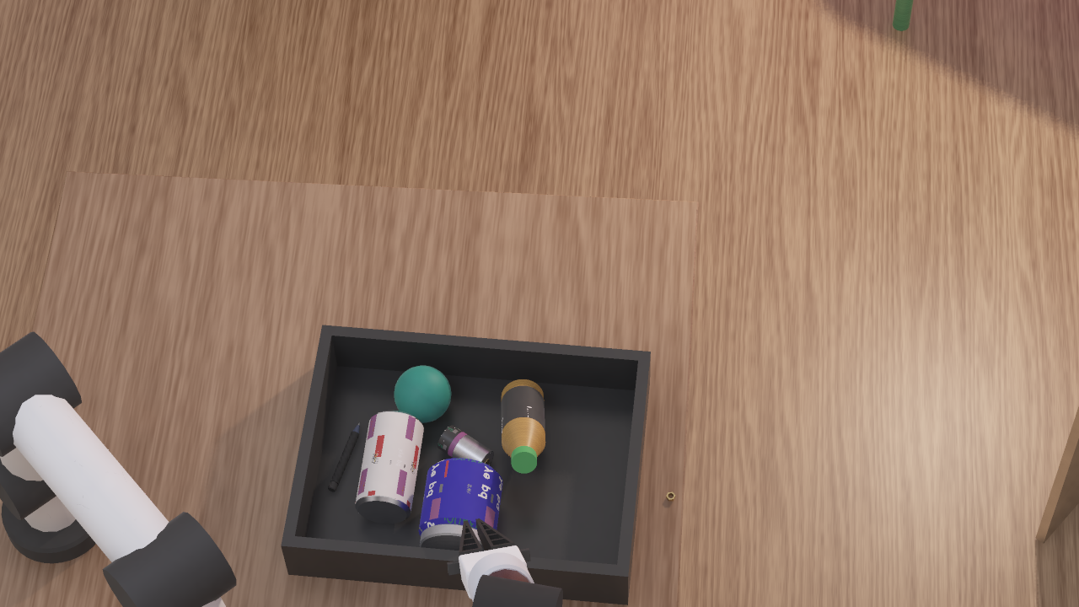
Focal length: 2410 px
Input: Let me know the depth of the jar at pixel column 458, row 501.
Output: 277 centimeters
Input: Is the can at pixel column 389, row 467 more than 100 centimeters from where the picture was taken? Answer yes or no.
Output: yes
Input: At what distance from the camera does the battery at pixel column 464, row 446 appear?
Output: 287 centimeters
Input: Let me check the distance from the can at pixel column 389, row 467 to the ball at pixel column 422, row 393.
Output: 11 centimeters
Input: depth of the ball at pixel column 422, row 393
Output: 288 centimeters
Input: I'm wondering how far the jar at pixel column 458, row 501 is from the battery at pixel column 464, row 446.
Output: 12 centimeters
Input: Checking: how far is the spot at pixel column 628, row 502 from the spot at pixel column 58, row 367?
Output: 68 centimeters
